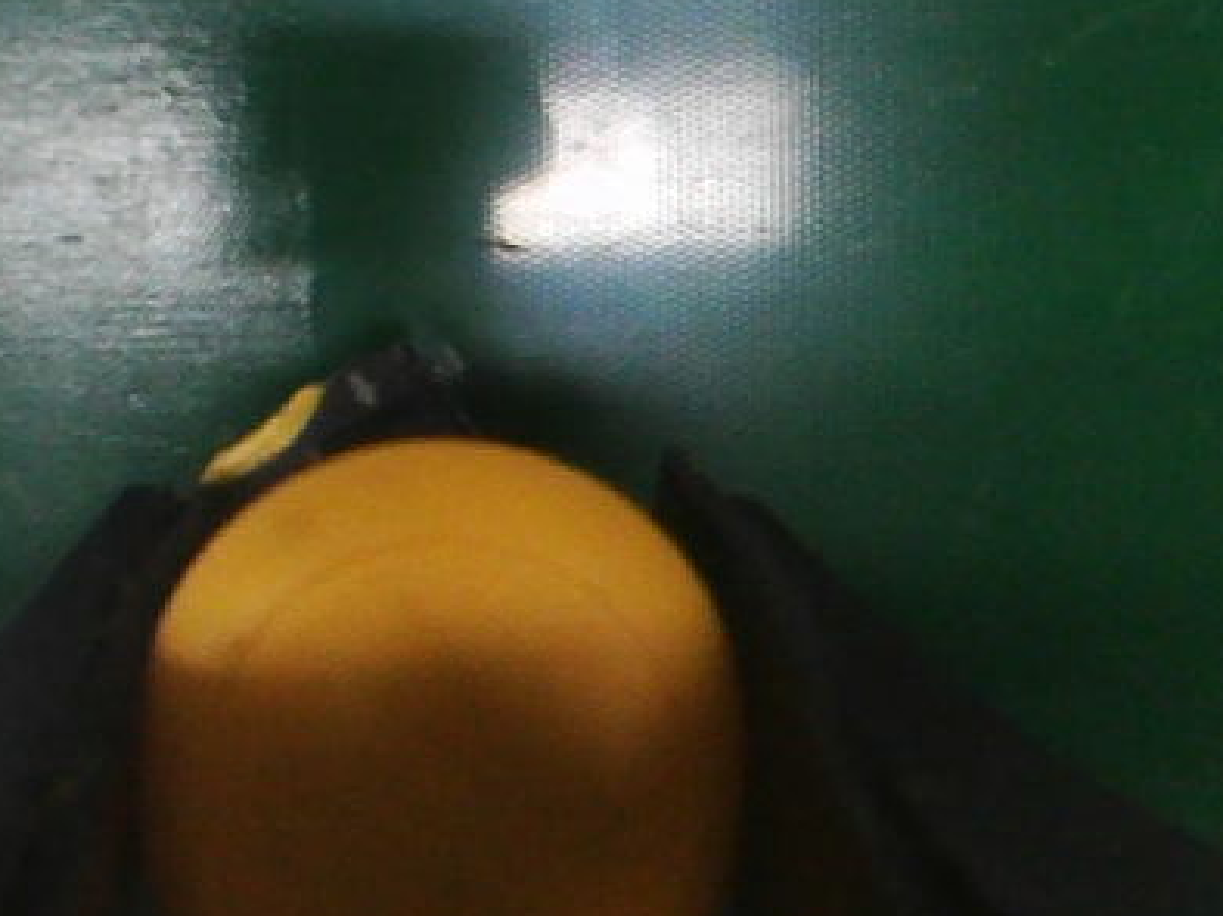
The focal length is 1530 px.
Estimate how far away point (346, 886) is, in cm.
9.3
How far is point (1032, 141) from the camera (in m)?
0.167
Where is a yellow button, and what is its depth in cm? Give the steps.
Position in the image: (442, 728)
Opposite edges: (144, 746), (740, 746)
Size in the image = 740 - 144 = 596 px
Physical size ~ 3.6 cm
Distance from the camera = focal length * physical size / size in the image = 1530 * 3.6 / 596 = 9.2 cm
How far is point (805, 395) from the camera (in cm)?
16.9
